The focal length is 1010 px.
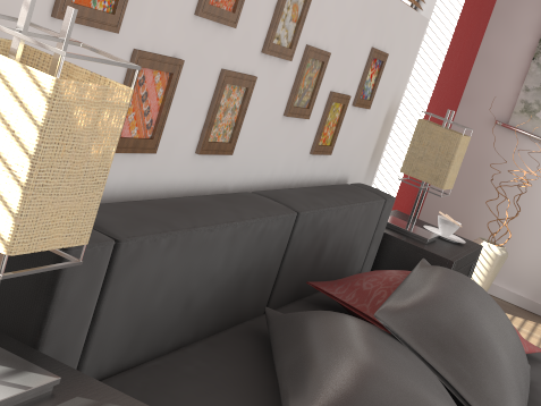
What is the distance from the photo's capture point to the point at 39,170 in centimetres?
116

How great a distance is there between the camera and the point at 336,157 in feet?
11.0

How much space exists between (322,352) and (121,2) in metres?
0.73

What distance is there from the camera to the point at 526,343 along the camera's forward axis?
9.77ft

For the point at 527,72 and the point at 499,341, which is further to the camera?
the point at 527,72

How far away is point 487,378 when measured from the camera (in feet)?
7.15

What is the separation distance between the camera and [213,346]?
2131 mm

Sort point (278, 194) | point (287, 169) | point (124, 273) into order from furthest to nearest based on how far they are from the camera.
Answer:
point (287, 169), point (278, 194), point (124, 273)

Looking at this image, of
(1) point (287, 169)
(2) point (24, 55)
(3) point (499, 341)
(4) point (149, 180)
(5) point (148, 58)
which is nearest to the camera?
(2) point (24, 55)

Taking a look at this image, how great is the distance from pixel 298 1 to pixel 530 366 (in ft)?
3.88

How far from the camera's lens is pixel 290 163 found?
2954 millimetres

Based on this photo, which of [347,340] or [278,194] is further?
[278,194]

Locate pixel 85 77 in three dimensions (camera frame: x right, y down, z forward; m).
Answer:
(-0.23, -0.16, 1.32)

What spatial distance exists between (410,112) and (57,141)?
12.6 feet

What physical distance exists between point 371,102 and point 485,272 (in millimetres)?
1935

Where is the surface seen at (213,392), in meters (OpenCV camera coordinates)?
(-0.11, 0.36, 1.88)

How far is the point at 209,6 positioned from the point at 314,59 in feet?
2.52

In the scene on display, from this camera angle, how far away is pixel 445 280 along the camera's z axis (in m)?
2.46

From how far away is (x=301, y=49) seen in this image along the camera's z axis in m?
2.69

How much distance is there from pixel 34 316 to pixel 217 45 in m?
0.87

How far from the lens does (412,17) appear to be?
3.61 m

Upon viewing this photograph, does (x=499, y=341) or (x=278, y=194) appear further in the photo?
(x=278, y=194)

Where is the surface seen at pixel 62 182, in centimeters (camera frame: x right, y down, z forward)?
(-24, -2, 122)
